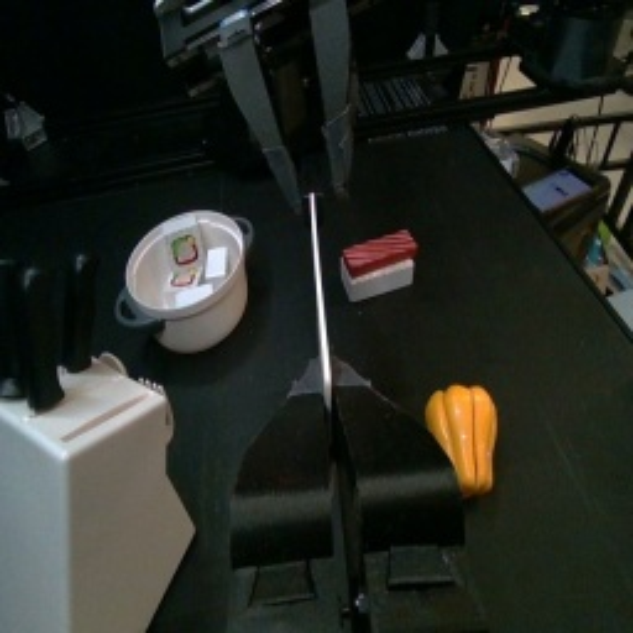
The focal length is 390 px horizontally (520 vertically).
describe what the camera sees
A gripper over a dark table with a white knife block, a white pot holding small items, a red-and-white toy food block, and a yellow-orange pepper-like object.
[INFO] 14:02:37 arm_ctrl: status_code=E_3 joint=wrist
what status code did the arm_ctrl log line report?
E_3
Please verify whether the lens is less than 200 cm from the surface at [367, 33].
Yes
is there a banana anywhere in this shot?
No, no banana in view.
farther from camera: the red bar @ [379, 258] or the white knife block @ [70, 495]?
red bar
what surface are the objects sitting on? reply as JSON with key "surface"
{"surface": "black tabletop"}
